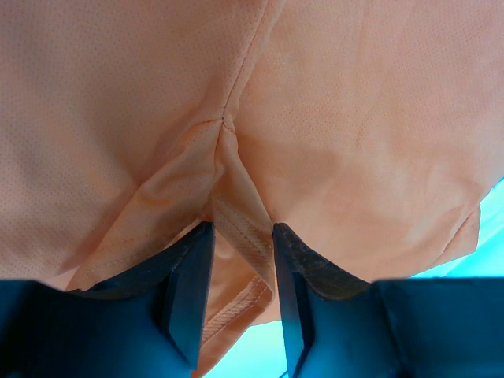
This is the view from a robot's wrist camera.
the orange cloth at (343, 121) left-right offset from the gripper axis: right 46 mm
